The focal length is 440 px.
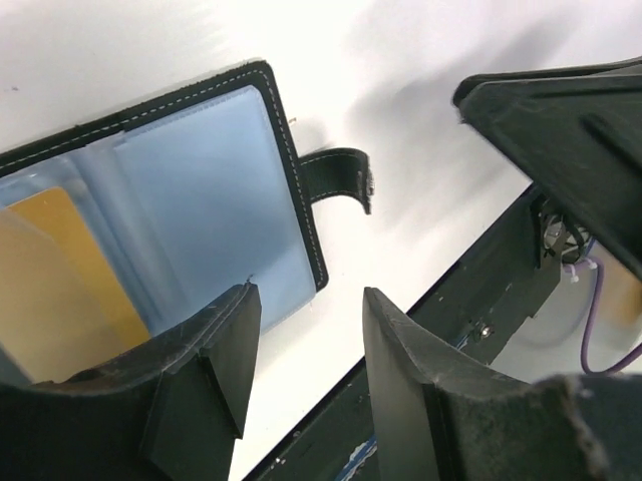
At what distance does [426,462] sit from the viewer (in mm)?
57

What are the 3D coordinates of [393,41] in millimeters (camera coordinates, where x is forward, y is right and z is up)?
(197, 33, 90)

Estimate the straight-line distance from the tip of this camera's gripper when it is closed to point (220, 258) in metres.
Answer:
0.038

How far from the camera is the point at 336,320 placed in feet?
0.746

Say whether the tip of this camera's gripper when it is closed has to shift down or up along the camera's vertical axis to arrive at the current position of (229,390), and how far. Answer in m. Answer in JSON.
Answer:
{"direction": "down", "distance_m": 0.018}

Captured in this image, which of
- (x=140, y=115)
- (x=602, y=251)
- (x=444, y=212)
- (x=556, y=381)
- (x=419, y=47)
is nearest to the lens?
(x=556, y=381)

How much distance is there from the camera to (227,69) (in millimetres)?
151

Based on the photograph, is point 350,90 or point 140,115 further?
point 350,90

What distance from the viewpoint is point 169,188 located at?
14.3cm

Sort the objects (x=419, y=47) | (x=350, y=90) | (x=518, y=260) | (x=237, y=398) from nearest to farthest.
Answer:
(x=237, y=398)
(x=350, y=90)
(x=419, y=47)
(x=518, y=260)

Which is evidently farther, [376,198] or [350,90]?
[376,198]

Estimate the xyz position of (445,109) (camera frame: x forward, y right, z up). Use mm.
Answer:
(237, 68, 71)

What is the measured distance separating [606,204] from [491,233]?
176 millimetres

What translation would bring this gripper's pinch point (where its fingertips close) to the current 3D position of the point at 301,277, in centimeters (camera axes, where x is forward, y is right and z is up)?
(4.3, -0.5, 0.2)

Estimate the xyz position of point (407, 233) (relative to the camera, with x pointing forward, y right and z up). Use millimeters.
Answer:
(246, 49, 4)

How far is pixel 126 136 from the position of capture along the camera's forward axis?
13.3 centimetres

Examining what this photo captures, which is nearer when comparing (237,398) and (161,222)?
(237,398)

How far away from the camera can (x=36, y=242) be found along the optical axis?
12.1 cm

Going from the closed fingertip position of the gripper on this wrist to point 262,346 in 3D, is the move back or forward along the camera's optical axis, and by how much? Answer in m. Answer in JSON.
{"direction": "forward", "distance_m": 0.049}

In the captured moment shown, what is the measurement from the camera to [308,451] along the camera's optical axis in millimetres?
243

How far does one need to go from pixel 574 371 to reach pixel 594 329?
6.2 cm

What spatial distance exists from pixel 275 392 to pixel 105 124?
0.472 ft

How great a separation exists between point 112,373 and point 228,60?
0.115 metres

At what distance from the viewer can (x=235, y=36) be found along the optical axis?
0.491ft

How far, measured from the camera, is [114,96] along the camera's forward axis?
13.1 centimetres

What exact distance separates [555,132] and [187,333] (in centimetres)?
12.3
